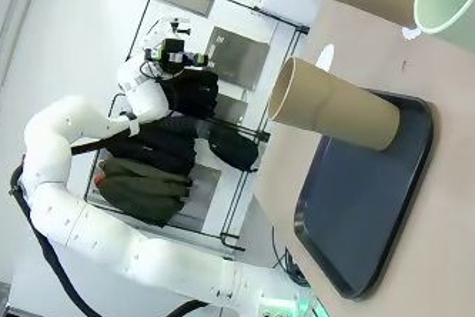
**Would panning the wrist camera slightly right bring the black tray near x=358, y=192 nearer the image centre?**
yes

**Moving sideways, through which edge could the tan cup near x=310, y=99 leave the frame only after the longer trip: right or left?**
left

